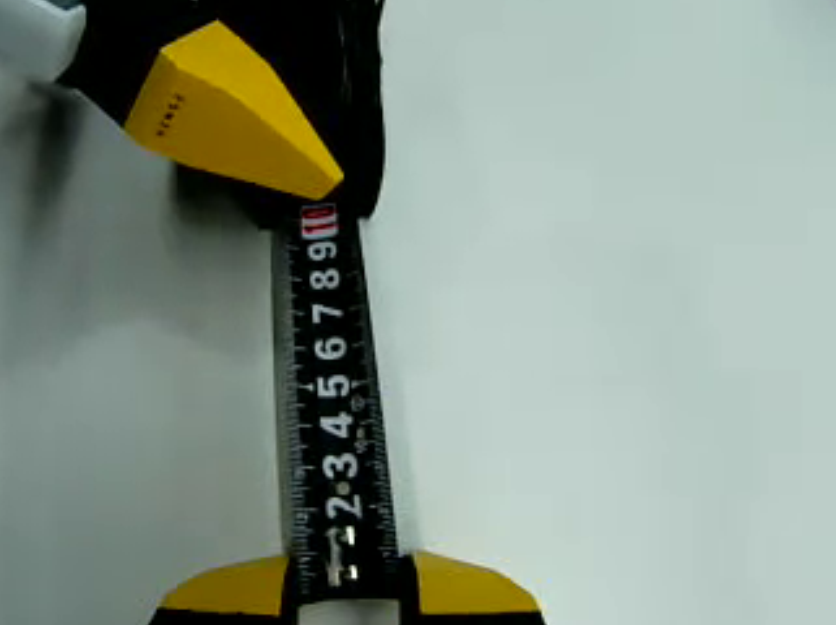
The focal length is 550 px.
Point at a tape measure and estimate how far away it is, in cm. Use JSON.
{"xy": [339, 511], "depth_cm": 10.9}
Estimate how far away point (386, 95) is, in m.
0.19
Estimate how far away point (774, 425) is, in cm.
13.0
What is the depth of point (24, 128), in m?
0.20
